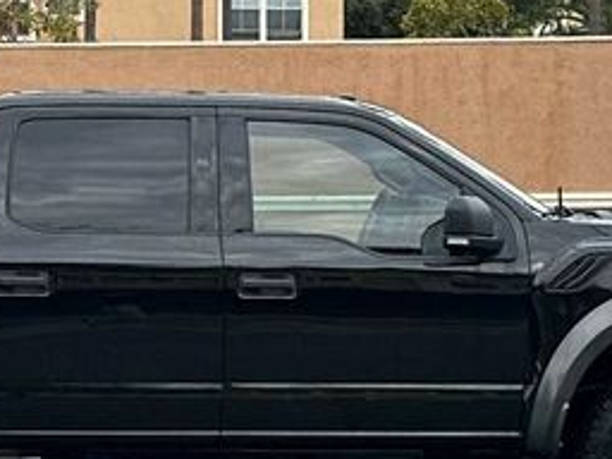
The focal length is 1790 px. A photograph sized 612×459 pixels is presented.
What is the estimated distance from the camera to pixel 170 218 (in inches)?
307

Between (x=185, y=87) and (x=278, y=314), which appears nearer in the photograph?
(x=278, y=314)

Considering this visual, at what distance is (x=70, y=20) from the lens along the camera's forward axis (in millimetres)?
29365

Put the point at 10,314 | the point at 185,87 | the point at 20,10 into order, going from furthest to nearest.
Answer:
the point at 20,10, the point at 185,87, the point at 10,314

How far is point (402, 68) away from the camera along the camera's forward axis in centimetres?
1974

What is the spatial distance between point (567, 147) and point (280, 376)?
12.7 m

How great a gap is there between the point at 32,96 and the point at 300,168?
1.27m

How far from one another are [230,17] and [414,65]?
1802 centimetres

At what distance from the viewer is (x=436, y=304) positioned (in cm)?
770

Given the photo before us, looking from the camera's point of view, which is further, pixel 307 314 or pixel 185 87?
pixel 185 87

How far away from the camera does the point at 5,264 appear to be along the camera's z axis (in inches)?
299

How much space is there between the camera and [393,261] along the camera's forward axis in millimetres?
7723

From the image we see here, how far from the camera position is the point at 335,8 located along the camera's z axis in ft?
126

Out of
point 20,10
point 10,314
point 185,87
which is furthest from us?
point 20,10

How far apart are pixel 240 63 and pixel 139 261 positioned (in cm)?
1211

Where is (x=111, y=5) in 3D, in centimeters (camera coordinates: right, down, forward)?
(-399, -458, 3655)

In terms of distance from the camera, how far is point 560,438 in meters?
7.74

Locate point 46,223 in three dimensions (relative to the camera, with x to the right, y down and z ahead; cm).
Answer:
(-113, -3, 776)

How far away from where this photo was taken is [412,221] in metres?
7.87

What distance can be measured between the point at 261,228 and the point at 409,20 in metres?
35.7

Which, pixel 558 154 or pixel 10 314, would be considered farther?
pixel 558 154

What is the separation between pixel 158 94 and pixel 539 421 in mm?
2263

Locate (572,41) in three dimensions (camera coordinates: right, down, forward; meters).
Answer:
(2.89, -2.04, 19.87)
